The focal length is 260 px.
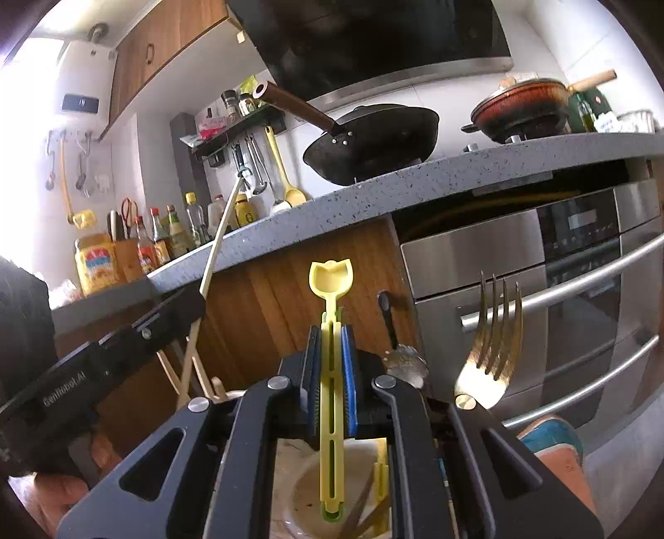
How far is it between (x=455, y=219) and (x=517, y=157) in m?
0.128

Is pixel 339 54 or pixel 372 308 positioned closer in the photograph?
pixel 372 308

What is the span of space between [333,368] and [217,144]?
1041mm

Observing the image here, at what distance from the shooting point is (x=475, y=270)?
287 mm

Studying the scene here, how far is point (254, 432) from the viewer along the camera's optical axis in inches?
2.25

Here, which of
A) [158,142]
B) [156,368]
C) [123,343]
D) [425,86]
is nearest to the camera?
[123,343]

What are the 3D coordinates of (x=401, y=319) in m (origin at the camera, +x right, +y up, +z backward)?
(0.096, -0.063, -0.325)

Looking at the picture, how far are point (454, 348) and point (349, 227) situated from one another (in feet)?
0.729

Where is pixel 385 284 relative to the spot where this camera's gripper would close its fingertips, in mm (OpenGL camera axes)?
(72, 20, -194)

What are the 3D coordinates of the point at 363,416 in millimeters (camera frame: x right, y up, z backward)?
(11, -44, -69)

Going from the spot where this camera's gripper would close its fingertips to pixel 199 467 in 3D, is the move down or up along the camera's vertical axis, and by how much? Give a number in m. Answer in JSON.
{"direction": "down", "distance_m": 0.017}

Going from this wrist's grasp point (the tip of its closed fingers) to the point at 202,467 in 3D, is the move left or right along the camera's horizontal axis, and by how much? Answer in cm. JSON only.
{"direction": "left", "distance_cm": 3.6}

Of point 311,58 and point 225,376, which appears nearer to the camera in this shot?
point 225,376

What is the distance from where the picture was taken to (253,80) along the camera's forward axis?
2.379 feet

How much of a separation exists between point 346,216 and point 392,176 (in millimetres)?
71

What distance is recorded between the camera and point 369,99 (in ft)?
2.504

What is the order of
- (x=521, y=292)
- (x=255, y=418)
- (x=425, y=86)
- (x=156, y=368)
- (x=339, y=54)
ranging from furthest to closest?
(x=425, y=86)
(x=339, y=54)
(x=156, y=368)
(x=521, y=292)
(x=255, y=418)

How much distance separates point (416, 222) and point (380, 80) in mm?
700

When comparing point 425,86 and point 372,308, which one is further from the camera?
point 425,86

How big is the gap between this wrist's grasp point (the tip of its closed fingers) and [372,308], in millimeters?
214

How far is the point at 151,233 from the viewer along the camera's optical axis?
0.748 metres

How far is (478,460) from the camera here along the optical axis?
1.66 inches

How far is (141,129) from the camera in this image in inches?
28.71

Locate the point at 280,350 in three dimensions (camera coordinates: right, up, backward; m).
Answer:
(-0.078, -0.125, -0.390)

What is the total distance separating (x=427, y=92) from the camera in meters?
0.702

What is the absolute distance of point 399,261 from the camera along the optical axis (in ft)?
1.028

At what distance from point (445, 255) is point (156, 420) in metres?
0.573
